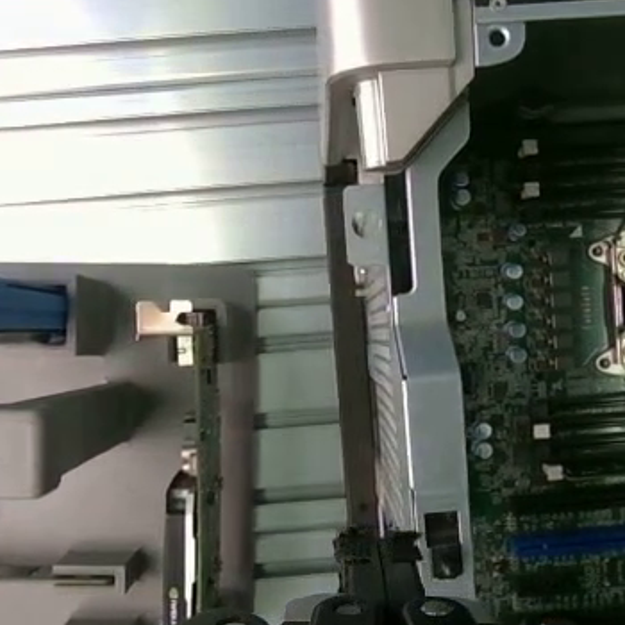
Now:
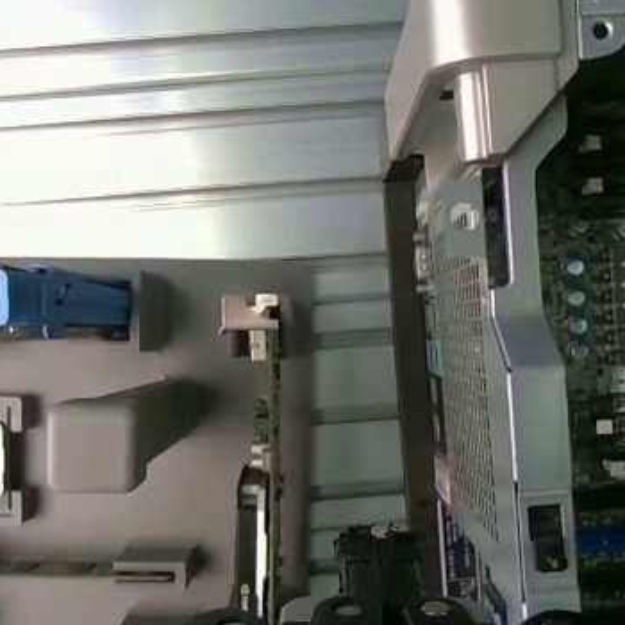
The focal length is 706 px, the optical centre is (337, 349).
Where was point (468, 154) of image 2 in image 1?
[369, 161]
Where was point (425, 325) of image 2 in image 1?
[366, 330]
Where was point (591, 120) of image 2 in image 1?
[529, 124]
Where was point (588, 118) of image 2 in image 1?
[525, 123]
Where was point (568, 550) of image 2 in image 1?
[466, 557]
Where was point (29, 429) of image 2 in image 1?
out of view
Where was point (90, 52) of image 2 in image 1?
[33, 57]
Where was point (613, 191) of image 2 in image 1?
[551, 196]
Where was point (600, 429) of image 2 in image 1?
[538, 433]
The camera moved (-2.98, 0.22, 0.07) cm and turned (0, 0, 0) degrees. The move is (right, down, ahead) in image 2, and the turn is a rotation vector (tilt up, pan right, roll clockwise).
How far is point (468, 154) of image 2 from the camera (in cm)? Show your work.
Match in image 1: (369, 161)
Lens distortion: small
Corrected for the turn = (369, 161) rotated by (0, 0, 0) degrees = (369, 161)
Shift in x = 369 − 468 = -99 px
Pixels from centre = 369 − 337 = 32 px
Depth = (focal length × move right − pixels from centre × move ahead) / shift = (706 × (-2.98) − 32 × 0.07) / (-99) = (-2103.88 − 2.24) / (-99) = -2106.12 / (-99) = 21.3 cm
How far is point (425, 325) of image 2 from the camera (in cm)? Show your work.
Match in image 1: (366, 330)
Lens distortion: small
Corrected for the turn = (366, 330) rotated by (0, 0, 0) degrees = (366, 330)
Shift in x = 366 − 425 = -59 px
Pixels from centre = 366 − 337 = 29 px
Depth = (focal length × move right − pixels from centre × move ahead) / shift = (706 × (-2.98) − 29 × 0.07) / (-59) = (-2103.88 − 2.03) / (-59) = -2105.91 / (-59) = 35.7 cm
